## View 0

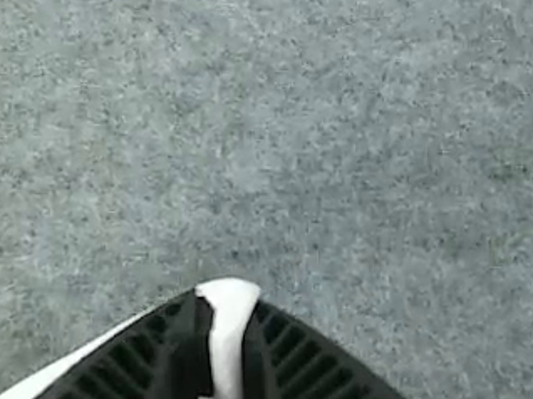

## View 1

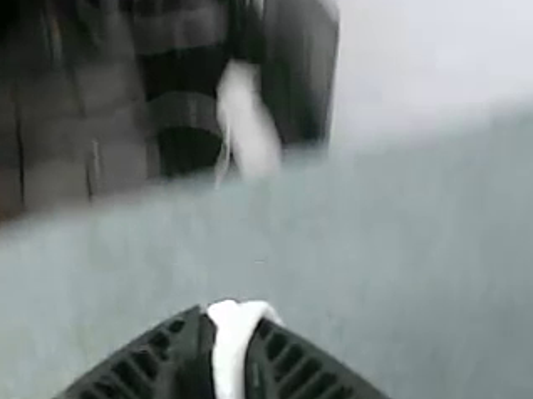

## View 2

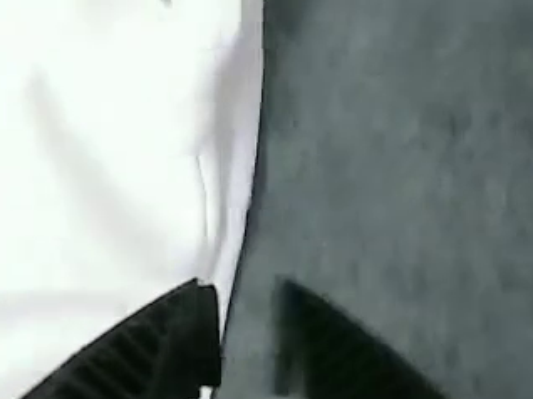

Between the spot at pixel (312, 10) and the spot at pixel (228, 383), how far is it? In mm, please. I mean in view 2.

114 mm

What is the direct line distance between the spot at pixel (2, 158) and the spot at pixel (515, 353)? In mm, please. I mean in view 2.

165 mm

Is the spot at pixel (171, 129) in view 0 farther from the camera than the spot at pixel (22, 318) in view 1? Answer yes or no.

no

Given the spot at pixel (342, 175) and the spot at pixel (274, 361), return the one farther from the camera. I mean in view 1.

the spot at pixel (342, 175)

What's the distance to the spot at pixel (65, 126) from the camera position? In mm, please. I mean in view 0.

242 mm

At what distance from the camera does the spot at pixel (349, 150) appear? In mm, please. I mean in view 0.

245 mm

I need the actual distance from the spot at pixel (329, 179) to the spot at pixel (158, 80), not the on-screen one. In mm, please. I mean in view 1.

1185 mm

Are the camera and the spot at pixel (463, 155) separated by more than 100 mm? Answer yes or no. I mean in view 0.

yes

